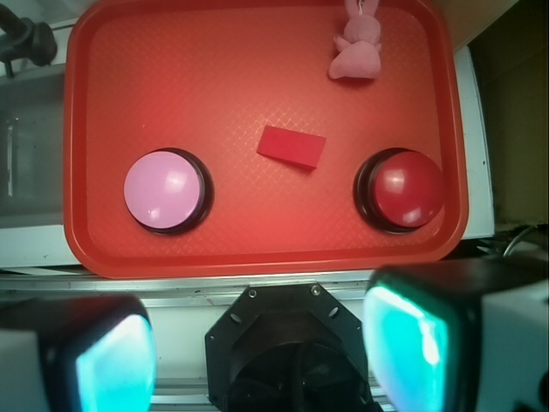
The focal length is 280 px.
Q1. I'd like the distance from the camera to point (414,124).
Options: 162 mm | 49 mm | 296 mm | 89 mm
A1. 296 mm

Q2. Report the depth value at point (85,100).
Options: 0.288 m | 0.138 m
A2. 0.288 m

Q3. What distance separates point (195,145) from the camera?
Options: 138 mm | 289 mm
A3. 289 mm

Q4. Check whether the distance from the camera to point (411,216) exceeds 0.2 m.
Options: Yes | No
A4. Yes

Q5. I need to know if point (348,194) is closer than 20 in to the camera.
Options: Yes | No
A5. Yes

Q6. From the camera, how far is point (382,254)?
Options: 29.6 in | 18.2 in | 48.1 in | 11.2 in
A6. 11.2 in

